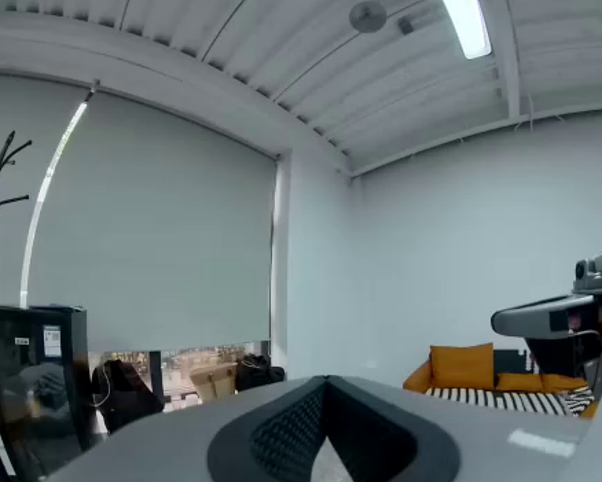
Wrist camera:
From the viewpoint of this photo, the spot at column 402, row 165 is 91.3 in away.
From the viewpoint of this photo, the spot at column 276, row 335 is 65.7 in away.
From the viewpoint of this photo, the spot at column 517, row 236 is 50.5 in away.
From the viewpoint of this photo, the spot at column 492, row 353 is 43.1 in away.
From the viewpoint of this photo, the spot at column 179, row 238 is 55.9 in away.
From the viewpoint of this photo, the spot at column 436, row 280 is 68.9 in away.
